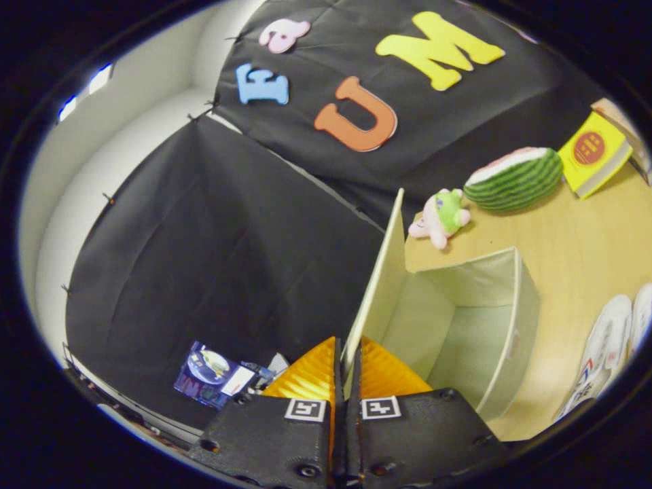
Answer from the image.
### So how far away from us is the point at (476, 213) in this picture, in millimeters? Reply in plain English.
The camera is separated from the point at (476, 213) by 567 mm.

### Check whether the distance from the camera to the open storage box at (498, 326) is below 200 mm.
No

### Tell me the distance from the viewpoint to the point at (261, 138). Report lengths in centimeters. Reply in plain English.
The point at (261, 138) lies at roughly 106.0 cm from the camera.

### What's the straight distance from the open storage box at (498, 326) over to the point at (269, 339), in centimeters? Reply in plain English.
Measured in 3D, the distance from the open storage box at (498, 326) to the point at (269, 339) is 89.8 cm.

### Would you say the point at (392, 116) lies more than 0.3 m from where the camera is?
Yes

